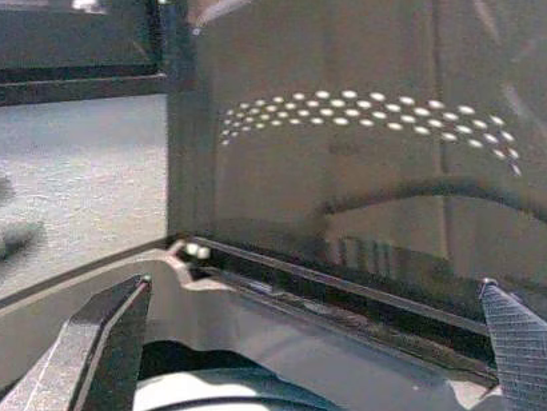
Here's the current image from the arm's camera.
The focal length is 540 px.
The surface at 174,238 lies at roughly 549 millimeters from the camera.
In camera coordinates, the surface at 530,246 has a depth of 299 millimeters.
Measured from the camera, the surface at 100,299 is 99 millimeters away.
The camera sees the surface at 116,386 at a depth of 87 millimeters.
The picture puts the surface at 132,14 at a depth of 794 millimeters.
